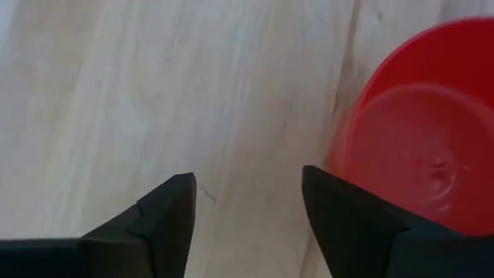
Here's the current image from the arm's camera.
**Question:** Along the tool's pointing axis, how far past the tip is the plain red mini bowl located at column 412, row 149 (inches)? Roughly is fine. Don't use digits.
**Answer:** one inch

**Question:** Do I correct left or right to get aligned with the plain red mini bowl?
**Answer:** right

